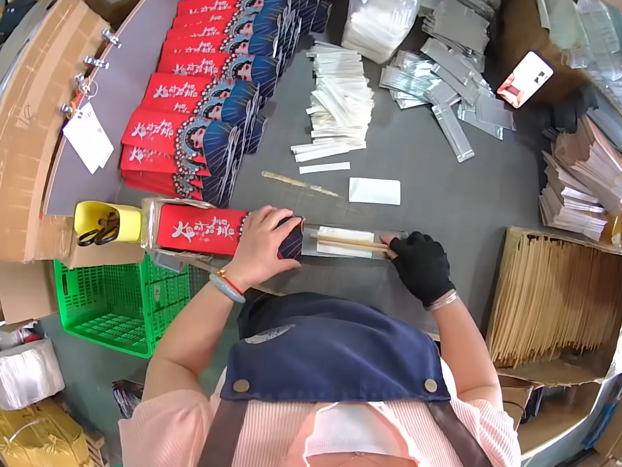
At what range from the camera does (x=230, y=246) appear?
47.2 centimetres

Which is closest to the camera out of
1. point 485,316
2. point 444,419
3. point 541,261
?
point 444,419

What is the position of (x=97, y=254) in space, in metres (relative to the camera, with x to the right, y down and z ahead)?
(-0.513, 0.049, 0.496)

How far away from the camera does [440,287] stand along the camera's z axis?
14.75 inches

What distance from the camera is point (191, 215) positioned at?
0.472m

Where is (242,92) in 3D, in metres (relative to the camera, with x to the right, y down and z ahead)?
(-0.125, -0.261, 0.438)

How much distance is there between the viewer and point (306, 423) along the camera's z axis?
18.3cm

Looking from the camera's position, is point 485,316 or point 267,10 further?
point 485,316

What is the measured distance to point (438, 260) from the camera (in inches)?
15.83

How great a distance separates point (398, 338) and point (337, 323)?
72 mm

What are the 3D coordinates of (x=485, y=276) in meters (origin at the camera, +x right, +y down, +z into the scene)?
(0.344, 0.083, 0.447)

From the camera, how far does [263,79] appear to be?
43.3 centimetres

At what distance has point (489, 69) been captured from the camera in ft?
1.365

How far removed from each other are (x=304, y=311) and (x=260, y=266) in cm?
9.3

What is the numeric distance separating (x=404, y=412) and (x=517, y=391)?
532mm

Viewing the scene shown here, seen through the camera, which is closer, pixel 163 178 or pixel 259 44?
pixel 259 44

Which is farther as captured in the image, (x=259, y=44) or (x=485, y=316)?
(x=485, y=316)

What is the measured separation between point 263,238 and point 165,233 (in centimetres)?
21.4

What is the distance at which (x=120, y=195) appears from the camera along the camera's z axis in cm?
50.1

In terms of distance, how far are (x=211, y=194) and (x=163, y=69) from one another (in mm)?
325

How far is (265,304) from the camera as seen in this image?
0.471 m

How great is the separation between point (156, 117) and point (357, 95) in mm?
395

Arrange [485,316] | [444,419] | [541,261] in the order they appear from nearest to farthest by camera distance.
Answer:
[444,419] < [541,261] < [485,316]
